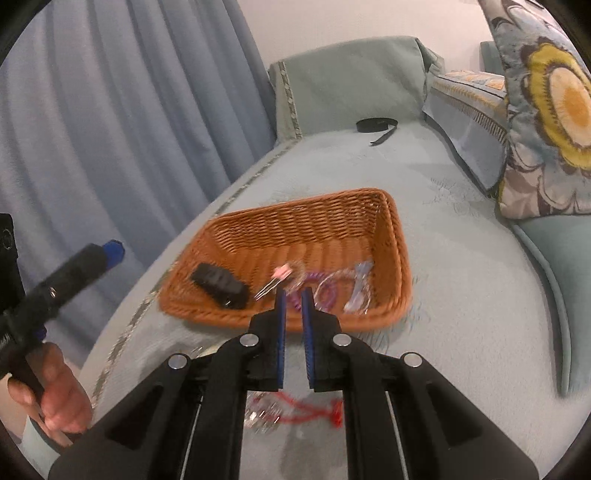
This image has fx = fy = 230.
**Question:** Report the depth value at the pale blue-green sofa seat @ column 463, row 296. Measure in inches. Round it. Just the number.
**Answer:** 8

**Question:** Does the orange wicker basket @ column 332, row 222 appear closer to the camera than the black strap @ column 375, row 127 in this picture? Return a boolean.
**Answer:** True

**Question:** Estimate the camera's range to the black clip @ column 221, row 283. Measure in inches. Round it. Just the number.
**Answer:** 9

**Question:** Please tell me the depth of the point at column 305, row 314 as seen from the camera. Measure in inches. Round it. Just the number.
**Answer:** 4

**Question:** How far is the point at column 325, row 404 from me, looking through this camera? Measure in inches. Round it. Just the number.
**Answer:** 6

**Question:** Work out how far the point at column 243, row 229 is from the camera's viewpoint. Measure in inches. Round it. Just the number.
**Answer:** 14

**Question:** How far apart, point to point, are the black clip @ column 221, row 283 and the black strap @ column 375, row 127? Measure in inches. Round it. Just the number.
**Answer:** 34

